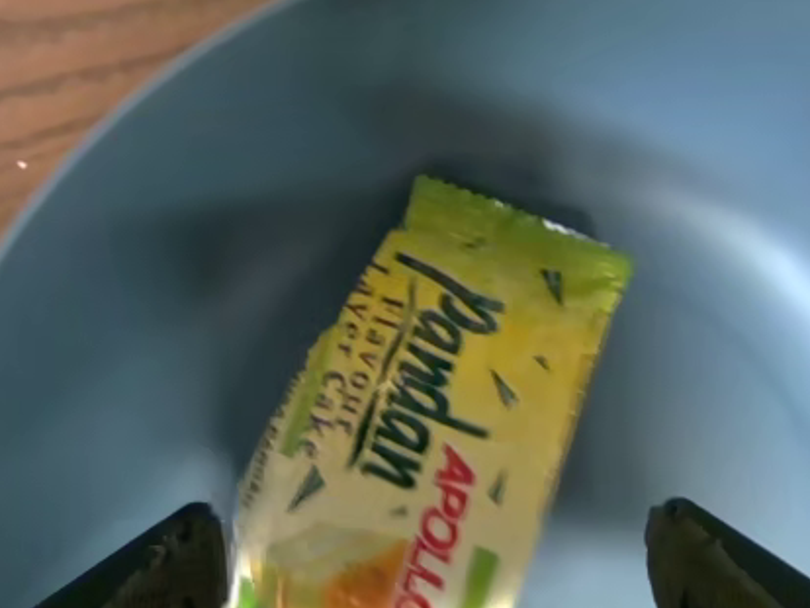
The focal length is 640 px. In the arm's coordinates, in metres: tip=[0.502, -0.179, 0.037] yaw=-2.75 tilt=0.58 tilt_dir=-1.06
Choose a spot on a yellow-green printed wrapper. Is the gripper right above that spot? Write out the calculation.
Yellow-green printed wrapper: at (427, 427)
Going straight down, the gripper lands at: (433, 510)
Gap right in the image: about -0.001 m
Gap up in the image: about 0.014 m
Image right, in the arm's axes = (cos(yaw), sin(yaw)) = (cos(-2.75), sin(-2.75)) = (-0.924, -0.382)
Image up, in the arm's axes = (-sin(yaw), cos(yaw)) = (0.382, -0.924)
Move = gap right * image right + gap up * image up = -0.001 * (-0.924, -0.382) + 0.014 * (0.382, -0.924) = (0.006, -0.013) m
New position = tip + move = (0.502, -0.179) + (0.006, -0.013) = (0.508, -0.192) m
Distance to move = sqrt(0.006^2 + (-0.013)^2) = 0.014 m
Lined up (within 0.02 m)? 0.014 < 0.02, so yes
